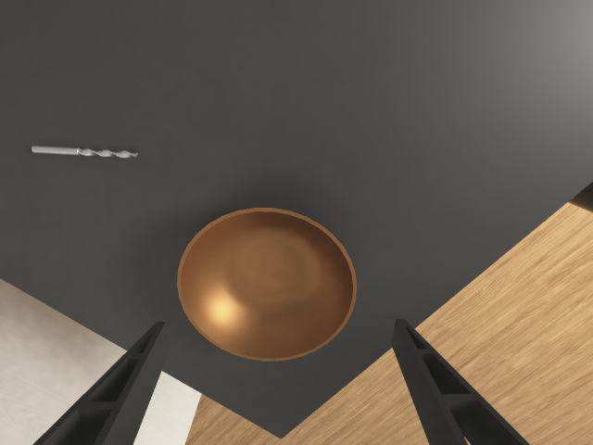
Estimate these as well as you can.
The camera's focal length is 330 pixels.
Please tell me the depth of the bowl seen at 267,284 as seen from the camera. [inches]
It's 12.0 in away.

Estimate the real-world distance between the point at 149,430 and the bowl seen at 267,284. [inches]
Looks like 20.9 in.

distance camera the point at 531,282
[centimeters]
It's 126.3 cm away.

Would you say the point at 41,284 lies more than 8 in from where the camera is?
Yes

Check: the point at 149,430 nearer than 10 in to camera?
No

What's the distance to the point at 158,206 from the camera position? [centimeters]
I'd estimate 28.1 cm.

